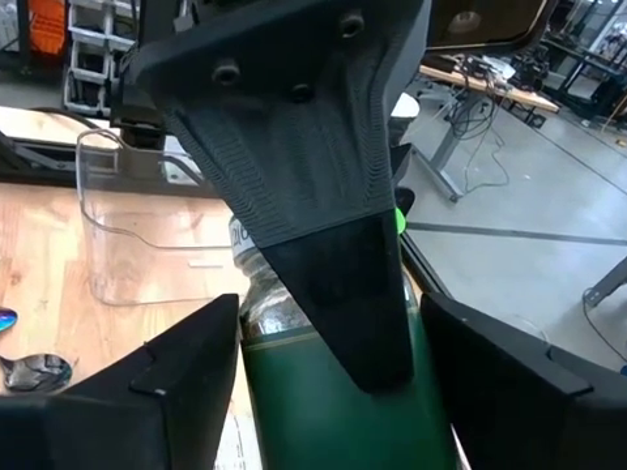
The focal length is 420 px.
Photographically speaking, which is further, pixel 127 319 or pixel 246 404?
pixel 127 319

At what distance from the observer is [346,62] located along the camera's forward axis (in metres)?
0.077

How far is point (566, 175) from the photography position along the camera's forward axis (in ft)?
13.332

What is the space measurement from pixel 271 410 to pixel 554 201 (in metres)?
3.931

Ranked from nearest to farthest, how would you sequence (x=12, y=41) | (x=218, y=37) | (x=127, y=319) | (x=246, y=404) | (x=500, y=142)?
(x=218, y=37) < (x=246, y=404) < (x=127, y=319) < (x=12, y=41) < (x=500, y=142)

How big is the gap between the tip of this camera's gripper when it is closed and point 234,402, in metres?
0.239

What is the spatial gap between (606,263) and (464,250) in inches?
50.69

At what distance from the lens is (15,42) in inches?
80.41

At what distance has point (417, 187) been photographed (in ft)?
9.342

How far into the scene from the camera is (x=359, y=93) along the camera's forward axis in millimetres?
78

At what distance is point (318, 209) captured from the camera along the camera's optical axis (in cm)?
7.9

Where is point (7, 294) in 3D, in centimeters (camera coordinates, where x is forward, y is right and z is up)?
(33.9, -25.9, -5.0)

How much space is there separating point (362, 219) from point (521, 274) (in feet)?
8.828

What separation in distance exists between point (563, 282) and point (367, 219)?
2.934 metres

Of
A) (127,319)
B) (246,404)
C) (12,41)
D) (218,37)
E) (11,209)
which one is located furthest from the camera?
(12,41)

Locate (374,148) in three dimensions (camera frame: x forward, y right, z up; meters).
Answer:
(0.079, 0.011, 0.016)

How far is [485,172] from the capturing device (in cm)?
344.0

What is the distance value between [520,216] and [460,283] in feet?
3.905

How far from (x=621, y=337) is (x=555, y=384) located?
2881mm

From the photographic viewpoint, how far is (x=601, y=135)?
16.491ft

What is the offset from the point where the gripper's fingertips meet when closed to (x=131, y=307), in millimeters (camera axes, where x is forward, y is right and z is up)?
(267, -171, -47)

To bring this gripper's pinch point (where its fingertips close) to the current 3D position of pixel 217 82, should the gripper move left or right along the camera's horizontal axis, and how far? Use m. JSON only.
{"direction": "left", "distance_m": 0.022}

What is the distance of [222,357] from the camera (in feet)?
0.276

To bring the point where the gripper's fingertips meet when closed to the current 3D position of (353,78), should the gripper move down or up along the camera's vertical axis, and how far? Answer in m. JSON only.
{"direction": "up", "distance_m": 0.048}

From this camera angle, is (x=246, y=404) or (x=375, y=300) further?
(x=246, y=404)

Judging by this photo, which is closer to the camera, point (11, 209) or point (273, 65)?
point (273, 65)

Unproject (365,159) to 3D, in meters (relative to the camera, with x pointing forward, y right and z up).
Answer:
(0.079, 0.009, 0.014)
